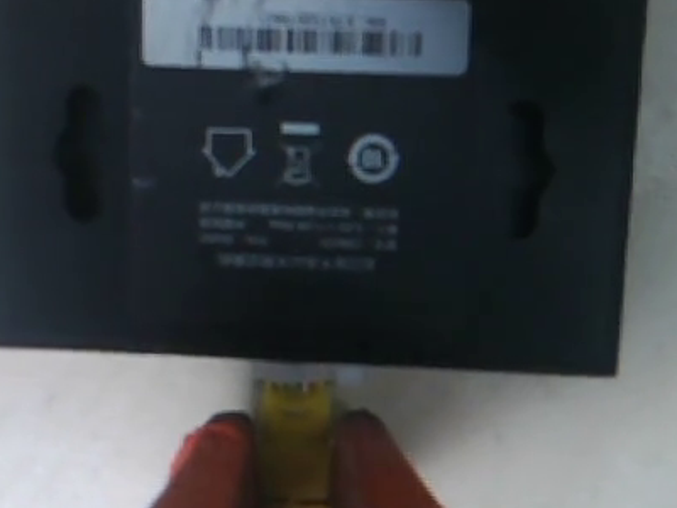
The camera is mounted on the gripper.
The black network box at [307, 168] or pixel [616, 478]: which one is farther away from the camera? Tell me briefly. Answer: pixel [616, 478]
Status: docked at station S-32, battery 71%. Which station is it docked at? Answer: Station S-32.
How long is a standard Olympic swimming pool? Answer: An Olympic swimming pool is 50 metres long.
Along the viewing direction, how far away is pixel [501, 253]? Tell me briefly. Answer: About 10.0 cm from the camera.
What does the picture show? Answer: The underside of a dark electronic box with a barcode label and mounting slots, with a yellow item at its edge between two red and black gripper fingers, over a pale surface.
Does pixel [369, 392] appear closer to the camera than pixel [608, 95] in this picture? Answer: nope
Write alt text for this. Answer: A black device with a white barcode label, with gripper fingers around a yellow piece at its edge.
